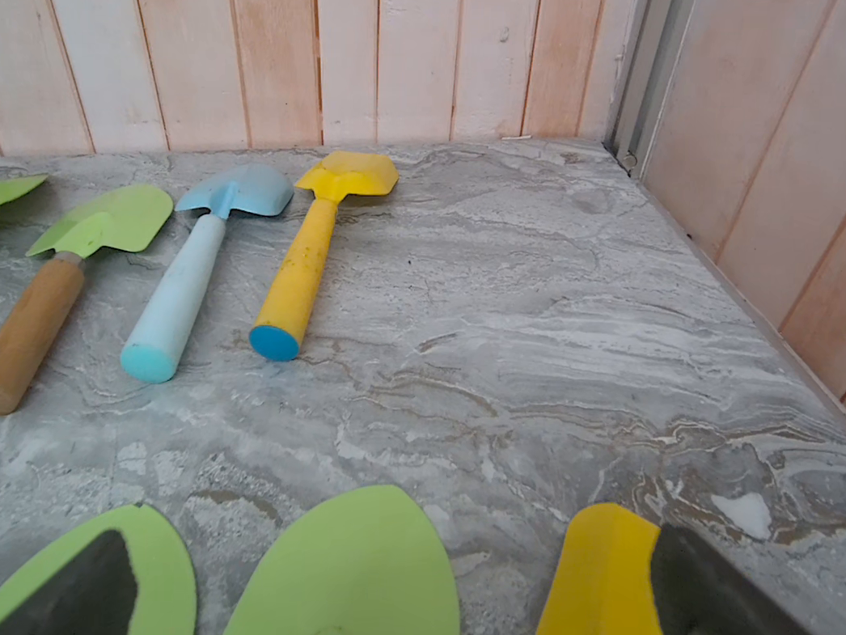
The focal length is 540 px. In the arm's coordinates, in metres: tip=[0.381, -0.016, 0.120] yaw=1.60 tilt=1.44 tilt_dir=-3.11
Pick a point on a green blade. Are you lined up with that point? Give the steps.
Green blade: at (120, 219)
Where the gripper would land if lowered vertically: below the image
Gap right in the image ≈ -0.179 m
Gap up in the image ≈ 0.244 m
Image right, in the arm's axes = (cos(yaw), sin(yaw)) = (cos(1.60), sin(1.60)) = (-0.029, 1.000)
Image up, in the arm's axes = (-sin(yaw), cos(yaw)) = (-1.000, -0.029)
Move = gap right × image right + gap up × image up = -0.179 × (-0.029, 1.000) + 0.244 × (-1.000, -0.029) = (-0.239, -0.186) m
Goal = tip + move = (0.381, -0.016) + (-0.239, -0.186) = (0.142, -0.202) m
Distance to move = √((-0.239)² + (-0.186)²) = 0.303 m
Lined up (within 0.02 m)? 0.303 ≥ 0.02, so no
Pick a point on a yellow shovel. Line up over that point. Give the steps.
Yellow shovel: at (347, 171)
Where the gripper would land if lowered vertically: below the image
Gap right in the image ≈ -0.039 m
Gap up in the image ≈ 0.283 m
Image right, in the arm's axes = (cos(yaw), sin(yaw)) = (cos(1.60), sin(1.60)) = (-0.029, 1.000)
Image up, in the arm's axes = (-sin(yaw), cos(yaw)) = (-1.000, -0.029)
Move = gap right × image right + gap up × image up = -0.039 × (-0.029, 1.000) + 0.283 × (-1.000, -0.029) = (-0.282, -0.047) m
Goal = tip + move = (0.381, -0.016) + (-0.282, -0.047) = (0.099, -0.063) m
Distance to move = √((-0.282)² + (-0.047)²) = 0.286 m
Lined up before the move (within 0.02 m)? 0.286 ≥ 0.02, so no
